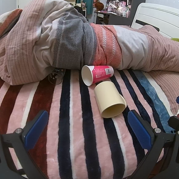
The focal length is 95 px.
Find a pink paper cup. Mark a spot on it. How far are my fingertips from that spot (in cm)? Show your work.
Where the fingertips would meet: pixel (88, 107), depth ≈ 13.1 cm
Pink paper cup: pixel (97, 74), depth ≈ 35.6 cm
Ahead = object depth - fingertip depth = 35.6 - 13.1 = 22.5 cm
Right of the fingertips ≈ 3.4 cm
Down from the fingertips ≈ -6.4 cm
Total distance = √(ahead² + right² + down²) = √(22.5² + 3.4² + (-6.4)²) = 23.6 cm
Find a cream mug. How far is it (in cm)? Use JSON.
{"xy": [109, 99], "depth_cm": 26.4}
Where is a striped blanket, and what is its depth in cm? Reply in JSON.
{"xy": [73, 117], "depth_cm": 27.7}
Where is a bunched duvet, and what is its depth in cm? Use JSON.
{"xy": [60, 46], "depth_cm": 29.3}
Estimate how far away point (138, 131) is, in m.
0.080
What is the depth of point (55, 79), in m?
0.404
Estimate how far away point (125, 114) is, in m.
0.300
